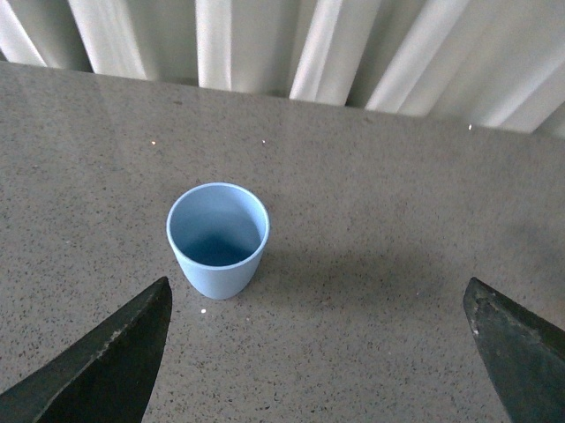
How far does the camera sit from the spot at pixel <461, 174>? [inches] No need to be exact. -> 19in.
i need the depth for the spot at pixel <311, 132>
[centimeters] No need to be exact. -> 49cm.
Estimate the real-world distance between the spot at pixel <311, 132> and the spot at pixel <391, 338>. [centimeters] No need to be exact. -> 29cm.
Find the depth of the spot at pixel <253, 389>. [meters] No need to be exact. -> 0.31m.
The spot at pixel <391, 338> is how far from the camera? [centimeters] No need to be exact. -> 35cm.
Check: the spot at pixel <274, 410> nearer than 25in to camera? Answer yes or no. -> Yes.
